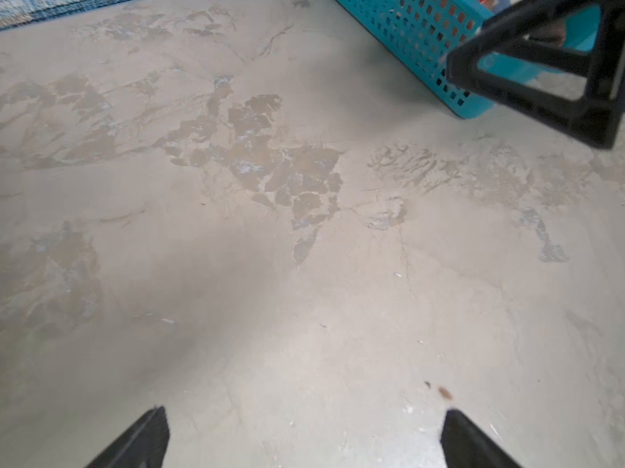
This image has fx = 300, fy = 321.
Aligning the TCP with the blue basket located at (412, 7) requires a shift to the right.
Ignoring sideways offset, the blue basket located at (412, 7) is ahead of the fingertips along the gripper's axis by 29.9 centimeters.
